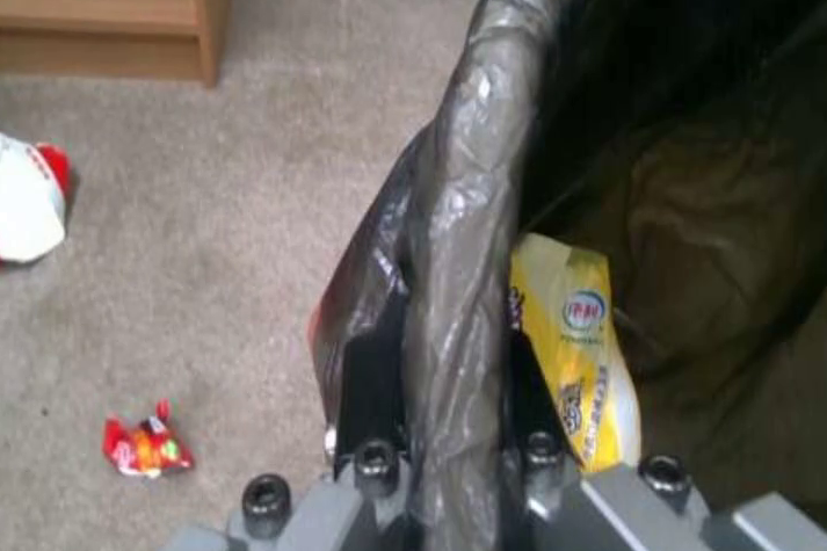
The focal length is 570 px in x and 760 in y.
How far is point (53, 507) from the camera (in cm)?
40.2
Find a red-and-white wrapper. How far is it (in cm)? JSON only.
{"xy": [5, 212], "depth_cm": 50.5}
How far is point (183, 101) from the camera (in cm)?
69.3
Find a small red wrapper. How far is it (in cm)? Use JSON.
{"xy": [147, 450], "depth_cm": 42.1}
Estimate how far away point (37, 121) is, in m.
0.639
